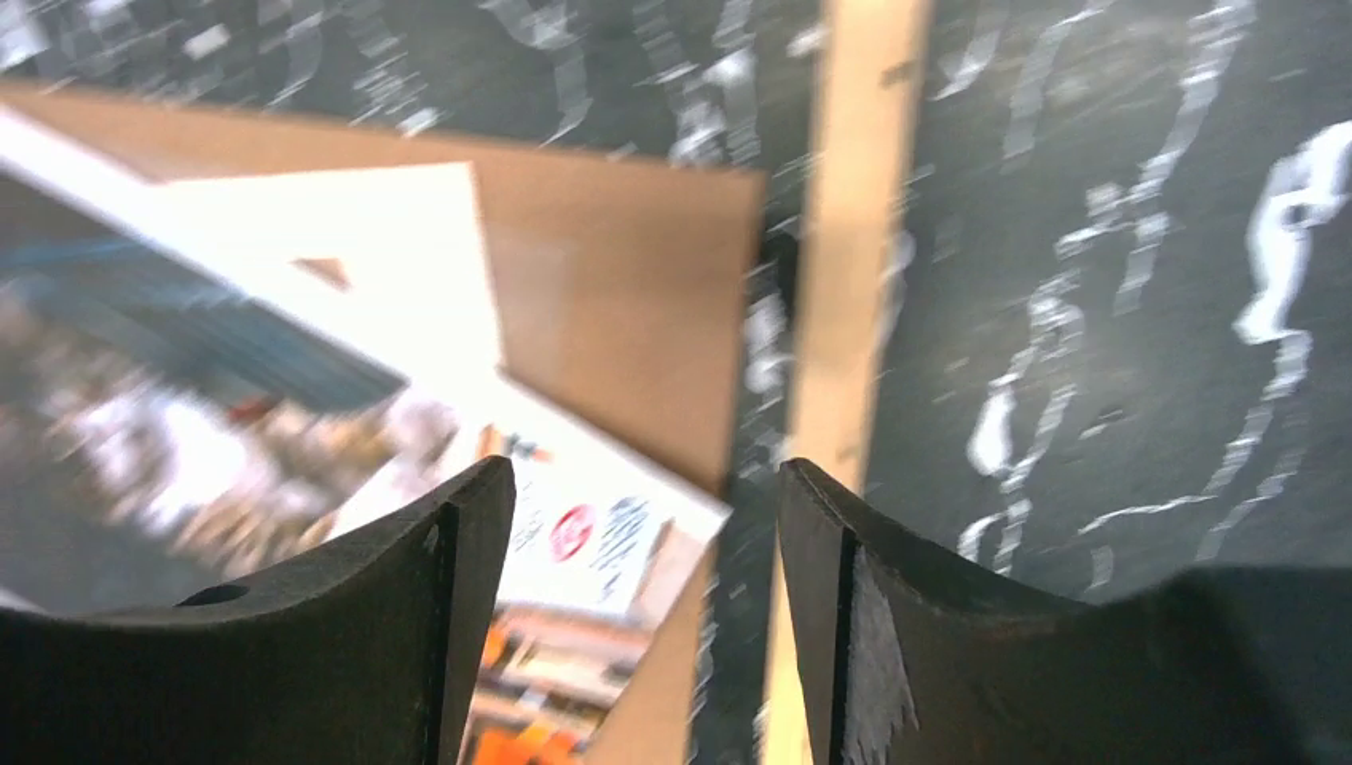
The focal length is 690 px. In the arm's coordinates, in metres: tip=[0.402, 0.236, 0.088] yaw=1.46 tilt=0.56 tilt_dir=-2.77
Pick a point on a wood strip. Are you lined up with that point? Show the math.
Wood strip: at (871, 70)
Where the gripper would land: (714, 360)
Error right in the picture: about 0.039 m
Error up in the picture: about 0.082 m
Picture right, in the arm's axes = (cos(yaw), sin(yaw)) = (cos(1.46), sin(1.46)) = (0.111, 0.994)
Picture up, in the arm's axes = (-sin(yaw), cos(yaw)) = (-0.994, 0.111)
Move = error right * picture right + error up * picture up = 0.039 * (0.111, 0.994) + 0.082 * (-0.994, 0.111) = (-0.077, 0.048) m
New position = tip + move = (0.402, 0.236) + (-0.077, 0.048) = (0.325, 0.284) m
Length of the move = sqrt((-0.077)^2 + 0.048^2) = 0.091 m
Lined up (within 0.02 m)? 0.091 >= 0.02, so no
